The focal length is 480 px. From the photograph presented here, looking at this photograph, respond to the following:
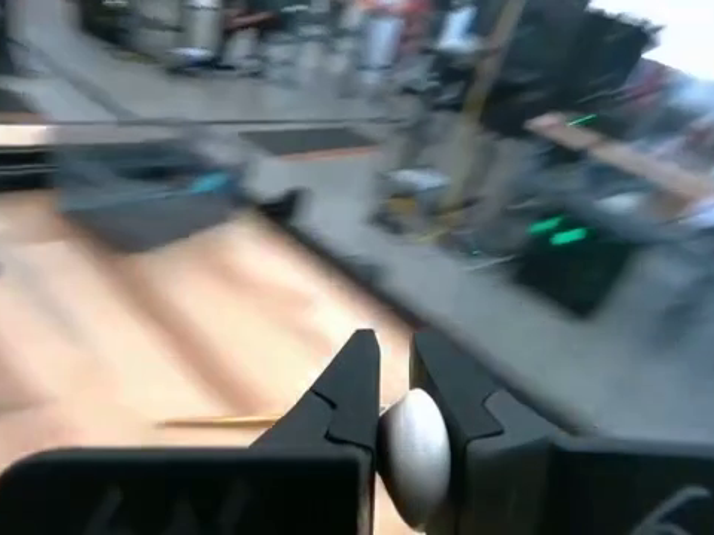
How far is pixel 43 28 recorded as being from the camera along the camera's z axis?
167.38 inches

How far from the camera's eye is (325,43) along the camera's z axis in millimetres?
4911

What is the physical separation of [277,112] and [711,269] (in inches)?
131.59

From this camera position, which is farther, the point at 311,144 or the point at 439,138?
the point at 311,144

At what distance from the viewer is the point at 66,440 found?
296mm

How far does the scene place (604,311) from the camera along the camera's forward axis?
2851 millimetres

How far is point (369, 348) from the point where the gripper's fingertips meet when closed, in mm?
15

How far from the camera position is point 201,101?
12.591 ft

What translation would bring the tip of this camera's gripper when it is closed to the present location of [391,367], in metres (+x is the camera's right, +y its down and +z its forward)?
(0.026, 0.076, 0.351)

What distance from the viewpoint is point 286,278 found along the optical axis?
1.756 ft

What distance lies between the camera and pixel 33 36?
401.4 centimetres

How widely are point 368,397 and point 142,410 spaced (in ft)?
1.020

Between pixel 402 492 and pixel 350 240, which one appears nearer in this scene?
pixel 402 492

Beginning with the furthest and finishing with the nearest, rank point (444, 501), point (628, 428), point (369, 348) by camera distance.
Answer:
point (628, 428) → point (369, 348) → point (444, 501)

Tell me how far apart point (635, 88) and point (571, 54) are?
1.291ft

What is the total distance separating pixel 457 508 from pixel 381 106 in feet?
16.472

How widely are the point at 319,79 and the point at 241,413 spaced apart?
5.164 meters

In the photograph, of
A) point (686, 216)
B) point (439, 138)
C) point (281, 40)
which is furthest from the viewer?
point (281, 40)

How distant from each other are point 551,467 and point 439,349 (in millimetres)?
49

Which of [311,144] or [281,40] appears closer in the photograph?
[311,144]

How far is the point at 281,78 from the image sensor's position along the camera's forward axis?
16.739 feet

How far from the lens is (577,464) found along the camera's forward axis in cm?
4.1

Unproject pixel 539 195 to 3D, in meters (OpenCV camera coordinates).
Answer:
(1.074, -0.426, 2.901)

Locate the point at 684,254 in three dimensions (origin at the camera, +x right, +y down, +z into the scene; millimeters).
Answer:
(1782, -68, 2679)

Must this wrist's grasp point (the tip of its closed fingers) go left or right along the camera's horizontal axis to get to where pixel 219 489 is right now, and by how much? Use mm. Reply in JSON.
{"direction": "left", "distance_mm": 16}

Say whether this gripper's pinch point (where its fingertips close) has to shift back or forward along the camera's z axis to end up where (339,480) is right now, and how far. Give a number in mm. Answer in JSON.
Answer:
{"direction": "back", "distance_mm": 73}

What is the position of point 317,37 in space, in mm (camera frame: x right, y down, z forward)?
(-407, -2348, 4920)
